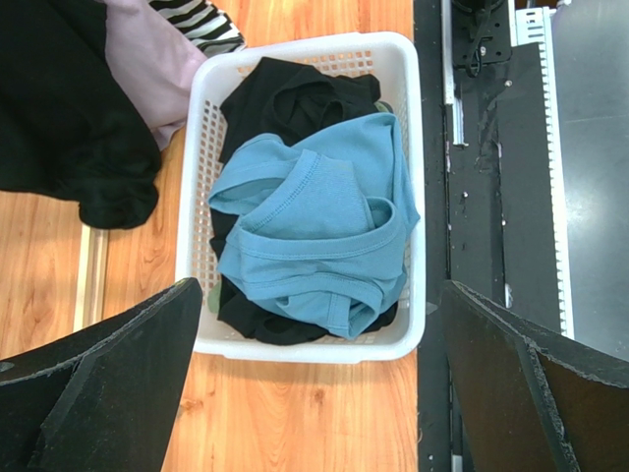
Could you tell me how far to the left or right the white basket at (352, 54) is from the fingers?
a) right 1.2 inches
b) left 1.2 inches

a)

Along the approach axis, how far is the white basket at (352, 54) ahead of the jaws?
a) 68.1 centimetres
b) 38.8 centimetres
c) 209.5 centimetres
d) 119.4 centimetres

b)

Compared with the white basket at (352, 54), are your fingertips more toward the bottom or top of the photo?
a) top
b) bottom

b)

